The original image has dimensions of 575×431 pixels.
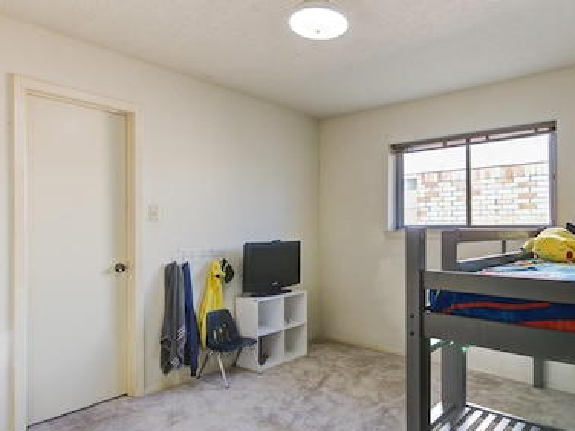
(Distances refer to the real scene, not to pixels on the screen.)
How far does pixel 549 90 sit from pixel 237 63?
2.27 meters

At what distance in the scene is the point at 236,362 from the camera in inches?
136

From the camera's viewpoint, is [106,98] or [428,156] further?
[428,156]

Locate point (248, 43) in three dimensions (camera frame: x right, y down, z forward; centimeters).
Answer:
(-22, -108, 261)

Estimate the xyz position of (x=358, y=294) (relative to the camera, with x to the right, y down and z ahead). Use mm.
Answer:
(730, 784, 3835)

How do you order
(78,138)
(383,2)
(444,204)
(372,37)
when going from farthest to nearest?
(444,204)
(78,138)
(372,37)
(383,2)

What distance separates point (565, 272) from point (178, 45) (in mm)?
2564

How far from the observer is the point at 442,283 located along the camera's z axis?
1.17m

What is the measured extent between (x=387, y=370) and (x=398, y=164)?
188cm

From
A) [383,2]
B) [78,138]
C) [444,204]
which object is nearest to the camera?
[383,2]

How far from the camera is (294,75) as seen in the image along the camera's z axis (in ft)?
10.2

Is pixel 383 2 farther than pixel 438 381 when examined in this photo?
No

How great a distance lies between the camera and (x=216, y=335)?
317cm

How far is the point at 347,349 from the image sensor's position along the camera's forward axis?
3.71 meters

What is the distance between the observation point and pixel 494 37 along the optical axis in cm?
224

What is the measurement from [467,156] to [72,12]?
2834 mm

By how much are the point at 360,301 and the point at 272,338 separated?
93 cm

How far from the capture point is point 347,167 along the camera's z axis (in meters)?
3.97

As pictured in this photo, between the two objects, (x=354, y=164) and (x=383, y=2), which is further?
(x=354, y=164)

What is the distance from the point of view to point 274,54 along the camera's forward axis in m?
2.73

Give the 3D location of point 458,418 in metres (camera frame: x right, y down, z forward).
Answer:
(0.73, 0.87, 1.56)

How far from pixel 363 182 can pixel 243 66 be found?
1.55 m

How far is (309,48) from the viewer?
261 cm
